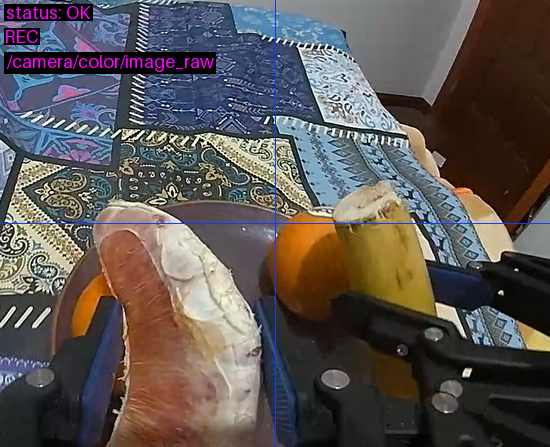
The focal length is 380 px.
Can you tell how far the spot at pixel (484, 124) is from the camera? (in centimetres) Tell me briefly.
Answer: Somewhere near 170.7cm.
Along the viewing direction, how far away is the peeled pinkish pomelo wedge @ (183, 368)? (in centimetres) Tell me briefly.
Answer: It's about 9.7cm away.
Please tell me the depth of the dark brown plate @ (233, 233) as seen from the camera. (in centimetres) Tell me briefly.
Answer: It's 23.8cm away.
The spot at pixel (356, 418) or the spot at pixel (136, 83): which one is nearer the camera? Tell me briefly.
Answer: The spot at pixel (356, 418).
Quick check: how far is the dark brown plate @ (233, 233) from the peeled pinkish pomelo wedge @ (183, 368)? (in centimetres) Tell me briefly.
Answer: Around 14.5cm, point to point.
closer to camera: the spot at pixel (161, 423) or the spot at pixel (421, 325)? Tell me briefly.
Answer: That's the spot at pixel (161, 423).
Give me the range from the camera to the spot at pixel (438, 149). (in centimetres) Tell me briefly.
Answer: Its depth is about 188.3cm.
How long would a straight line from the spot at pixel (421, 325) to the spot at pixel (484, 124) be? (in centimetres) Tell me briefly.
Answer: Just about 198.1cm.
